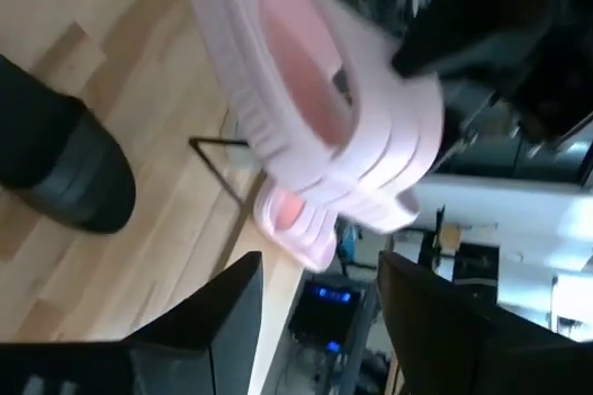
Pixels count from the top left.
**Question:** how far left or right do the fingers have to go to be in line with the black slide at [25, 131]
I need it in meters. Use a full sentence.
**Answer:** Measured left/right from the fingertips, the black slide at [25, 131] sits 0.236 meters to the left.

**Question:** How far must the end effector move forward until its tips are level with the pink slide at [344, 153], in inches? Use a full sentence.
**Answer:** The approach-axis offset between the TCP and the pink slide at [344, 153] is 2.0 inches.

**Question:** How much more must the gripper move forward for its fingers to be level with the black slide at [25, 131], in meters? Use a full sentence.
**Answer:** Ignoring sideways offset, the black slide at [25, 131] is ahead of the fingertips along the tool axis by 0.212 meters.

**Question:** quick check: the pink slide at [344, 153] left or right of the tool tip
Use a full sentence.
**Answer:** The lateral correction needed for the pink slide at [344, 153] is to the right.

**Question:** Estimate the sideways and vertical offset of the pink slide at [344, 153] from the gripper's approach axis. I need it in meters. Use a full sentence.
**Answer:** To center the pink slide at [344, 153] on the tool axis, the gripper moves 0.011 meters to the right and 0.023 meters up.

